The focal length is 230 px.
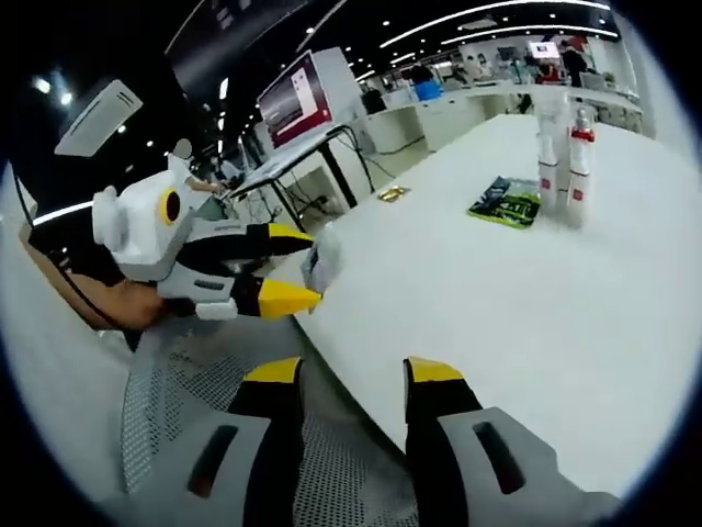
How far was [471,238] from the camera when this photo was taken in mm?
306

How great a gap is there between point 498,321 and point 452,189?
12.61 inches

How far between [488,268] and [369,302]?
0.160 metres

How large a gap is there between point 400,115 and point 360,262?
3713 millimetres

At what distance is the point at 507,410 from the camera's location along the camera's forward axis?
0.129m

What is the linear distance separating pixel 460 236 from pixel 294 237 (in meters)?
0.240

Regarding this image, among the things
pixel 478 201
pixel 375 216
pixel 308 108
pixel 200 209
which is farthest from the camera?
pixel 200 209

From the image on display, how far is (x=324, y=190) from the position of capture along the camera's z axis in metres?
2.151

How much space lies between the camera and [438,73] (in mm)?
3560

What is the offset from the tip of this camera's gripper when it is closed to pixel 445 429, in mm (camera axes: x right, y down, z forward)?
(16, -5, -77)

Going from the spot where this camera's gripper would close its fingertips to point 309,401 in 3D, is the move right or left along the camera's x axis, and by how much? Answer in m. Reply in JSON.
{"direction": "left", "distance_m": 0.058}

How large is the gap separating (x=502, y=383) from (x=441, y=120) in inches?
117.68

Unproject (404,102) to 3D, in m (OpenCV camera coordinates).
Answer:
(0.731, -2.238, 2.719)

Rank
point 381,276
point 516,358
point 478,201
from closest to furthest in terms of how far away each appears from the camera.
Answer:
point 516,358
point 381,276
point 478,201

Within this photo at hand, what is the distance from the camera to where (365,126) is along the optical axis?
11.396 feet

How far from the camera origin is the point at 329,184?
2.020 m

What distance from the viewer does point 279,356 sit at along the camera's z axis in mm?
275

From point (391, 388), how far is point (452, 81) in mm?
4943

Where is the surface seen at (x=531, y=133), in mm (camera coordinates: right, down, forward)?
(619, -436, 536)

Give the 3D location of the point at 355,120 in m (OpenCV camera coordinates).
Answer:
(0.053, -2.539, 3.708)

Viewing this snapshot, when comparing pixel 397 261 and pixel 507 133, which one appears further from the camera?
pixel 507 133

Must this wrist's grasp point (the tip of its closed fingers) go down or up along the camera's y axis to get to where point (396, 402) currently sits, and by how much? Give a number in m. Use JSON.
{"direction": "down", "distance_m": 0.077}

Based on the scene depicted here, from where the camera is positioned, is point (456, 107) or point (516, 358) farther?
point (456, 107)

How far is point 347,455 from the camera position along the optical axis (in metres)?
0.153

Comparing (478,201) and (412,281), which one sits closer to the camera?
(412,281)

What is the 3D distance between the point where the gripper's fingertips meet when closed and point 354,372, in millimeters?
118

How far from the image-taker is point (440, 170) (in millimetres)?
532
